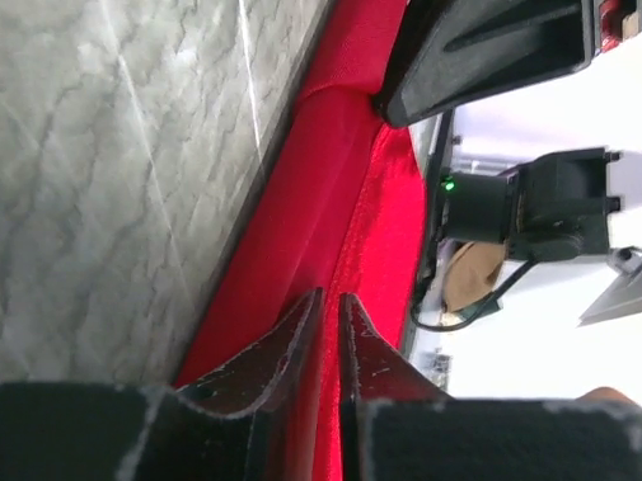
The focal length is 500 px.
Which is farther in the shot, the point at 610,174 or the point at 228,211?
the point at 610,174

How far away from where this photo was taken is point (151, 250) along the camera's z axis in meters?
0.09

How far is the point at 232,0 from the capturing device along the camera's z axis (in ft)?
0.34

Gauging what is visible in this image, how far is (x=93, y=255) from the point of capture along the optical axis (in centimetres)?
7.8

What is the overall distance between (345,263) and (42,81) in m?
0.13

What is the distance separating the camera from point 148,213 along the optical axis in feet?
0.29

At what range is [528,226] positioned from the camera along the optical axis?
0.39m

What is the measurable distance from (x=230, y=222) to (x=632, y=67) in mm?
675

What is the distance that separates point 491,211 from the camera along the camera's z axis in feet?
1.36

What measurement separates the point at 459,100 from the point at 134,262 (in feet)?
0.50

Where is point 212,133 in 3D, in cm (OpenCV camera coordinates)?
(-2.2, -2.2, 10.5)

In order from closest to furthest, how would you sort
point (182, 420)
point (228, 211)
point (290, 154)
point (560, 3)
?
point (182, 420)
point (228, 211)
point (290, 154)
point (560, 3)

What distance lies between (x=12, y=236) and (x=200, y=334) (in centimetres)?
5.1

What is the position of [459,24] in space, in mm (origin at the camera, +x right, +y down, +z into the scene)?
(51, -79, 180)

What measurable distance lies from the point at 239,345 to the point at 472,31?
0.14 m

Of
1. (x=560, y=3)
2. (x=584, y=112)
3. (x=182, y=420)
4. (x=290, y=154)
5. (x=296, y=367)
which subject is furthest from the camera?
(x=584, y=112)

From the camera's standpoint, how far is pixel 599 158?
0.38 meters

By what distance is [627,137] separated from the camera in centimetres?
68.5

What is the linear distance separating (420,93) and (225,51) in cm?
10.7

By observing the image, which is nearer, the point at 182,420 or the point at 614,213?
the point at 182,420

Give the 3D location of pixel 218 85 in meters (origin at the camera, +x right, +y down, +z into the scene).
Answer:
(-0.021, -0.032, 0.104)

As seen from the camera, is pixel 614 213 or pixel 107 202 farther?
pixel 614 213

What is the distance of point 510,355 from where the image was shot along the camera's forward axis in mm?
1131
